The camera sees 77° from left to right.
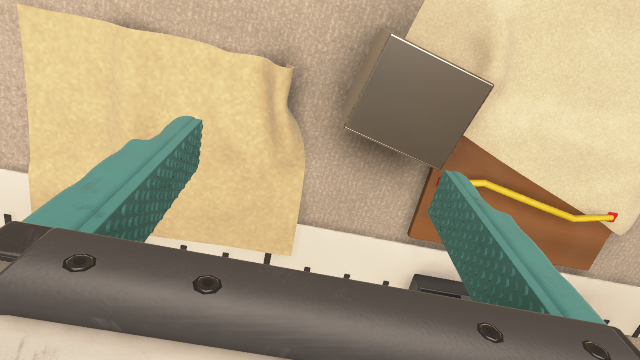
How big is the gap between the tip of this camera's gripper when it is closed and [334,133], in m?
0.153

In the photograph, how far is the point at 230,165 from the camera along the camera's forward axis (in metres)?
0.345

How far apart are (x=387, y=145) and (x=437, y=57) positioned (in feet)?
0.219

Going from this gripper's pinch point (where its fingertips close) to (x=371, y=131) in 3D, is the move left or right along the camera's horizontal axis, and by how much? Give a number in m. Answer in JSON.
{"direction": "right", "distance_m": 0.036}

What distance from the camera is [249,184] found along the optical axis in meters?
0.347

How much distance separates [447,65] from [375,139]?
67mm

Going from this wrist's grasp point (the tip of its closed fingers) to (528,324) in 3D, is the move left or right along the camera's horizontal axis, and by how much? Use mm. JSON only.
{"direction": "right", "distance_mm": 39}

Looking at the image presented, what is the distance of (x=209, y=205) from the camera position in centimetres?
35.6

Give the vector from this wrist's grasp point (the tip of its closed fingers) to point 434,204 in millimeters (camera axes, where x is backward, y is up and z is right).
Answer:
(-3, -17, 53)

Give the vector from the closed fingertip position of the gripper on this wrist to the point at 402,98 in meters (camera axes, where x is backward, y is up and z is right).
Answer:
(-0.086, 0.050, 0.055)

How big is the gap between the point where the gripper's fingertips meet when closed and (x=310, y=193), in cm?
17.2

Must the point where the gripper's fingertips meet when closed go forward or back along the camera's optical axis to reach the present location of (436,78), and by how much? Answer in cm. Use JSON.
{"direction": "forward", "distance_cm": 8.0}

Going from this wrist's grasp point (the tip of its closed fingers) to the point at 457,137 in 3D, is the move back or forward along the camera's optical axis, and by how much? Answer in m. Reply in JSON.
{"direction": "forward", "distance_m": 0.097}

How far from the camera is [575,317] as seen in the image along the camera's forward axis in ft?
0.326

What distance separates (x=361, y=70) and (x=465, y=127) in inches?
3.42

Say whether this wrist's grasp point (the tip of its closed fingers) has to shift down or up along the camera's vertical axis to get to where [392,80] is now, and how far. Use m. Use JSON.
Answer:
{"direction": "up", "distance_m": 0.061}

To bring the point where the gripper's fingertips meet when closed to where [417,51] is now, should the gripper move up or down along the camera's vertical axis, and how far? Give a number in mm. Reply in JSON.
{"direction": "up", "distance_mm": 78}

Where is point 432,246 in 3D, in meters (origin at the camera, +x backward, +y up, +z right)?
(-0.380, -0.063, 0.107)

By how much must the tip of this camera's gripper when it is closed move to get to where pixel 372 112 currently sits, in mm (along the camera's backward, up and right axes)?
(-90, 41, 36)

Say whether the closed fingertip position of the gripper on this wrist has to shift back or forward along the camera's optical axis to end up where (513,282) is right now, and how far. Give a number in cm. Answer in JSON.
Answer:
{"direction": "back", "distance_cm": 6.9}
